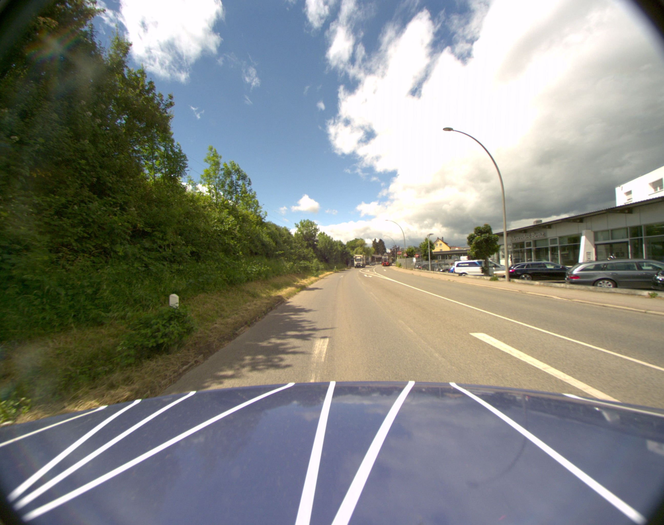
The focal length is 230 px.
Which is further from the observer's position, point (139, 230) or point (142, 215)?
point (142, 215)

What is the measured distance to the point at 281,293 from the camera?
38.4ft

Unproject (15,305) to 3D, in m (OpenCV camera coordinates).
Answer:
(-4.94, 0.62, 3.62)

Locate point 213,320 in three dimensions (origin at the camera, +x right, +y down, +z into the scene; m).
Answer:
(-3.20, 1.47, 6.22)

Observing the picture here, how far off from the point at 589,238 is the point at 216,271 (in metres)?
30.7

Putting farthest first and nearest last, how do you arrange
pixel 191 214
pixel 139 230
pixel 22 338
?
pixel 191 214
pixel 139 230
pixel 22 338

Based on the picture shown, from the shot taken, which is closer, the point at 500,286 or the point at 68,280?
the point at 68,280

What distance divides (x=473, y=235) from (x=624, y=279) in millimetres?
12049

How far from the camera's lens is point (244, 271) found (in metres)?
10.7

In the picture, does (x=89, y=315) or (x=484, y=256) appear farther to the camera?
(x=484, y=256)

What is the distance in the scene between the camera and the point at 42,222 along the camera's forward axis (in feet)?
15.5

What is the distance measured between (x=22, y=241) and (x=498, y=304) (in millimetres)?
12484

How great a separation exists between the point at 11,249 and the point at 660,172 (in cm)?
4663

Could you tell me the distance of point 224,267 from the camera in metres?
9.73

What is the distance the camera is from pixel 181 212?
858 cm

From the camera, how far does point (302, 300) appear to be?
34.5 feet

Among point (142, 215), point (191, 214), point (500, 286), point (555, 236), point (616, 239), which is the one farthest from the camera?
point (555, 236)

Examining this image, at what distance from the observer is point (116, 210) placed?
20.1 feet

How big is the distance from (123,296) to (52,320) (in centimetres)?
137

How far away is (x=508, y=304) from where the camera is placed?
8.42 m

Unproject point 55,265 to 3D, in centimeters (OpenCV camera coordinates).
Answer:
(-521, 1, 438)

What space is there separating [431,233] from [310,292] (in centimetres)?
2193

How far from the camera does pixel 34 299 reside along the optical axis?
11.9ft
